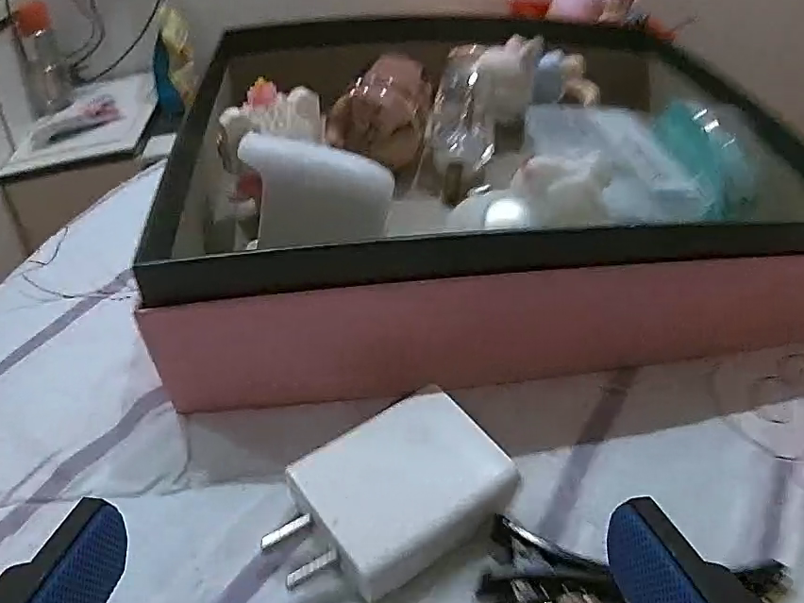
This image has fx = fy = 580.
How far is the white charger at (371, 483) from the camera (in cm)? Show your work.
Physical span ~ 4.0 cm
Edges: (339, 437), (429, 565)
Span in the image = sqrt((429 - 339)**2 + (565 - 437)**2) = 156 px
Distance from the camera = focal length * physical span / span in the image = 580 * 4.0 / 156 = 14.9 cm
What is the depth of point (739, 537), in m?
0.14
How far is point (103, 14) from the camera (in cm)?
105.1
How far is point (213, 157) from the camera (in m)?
0.24
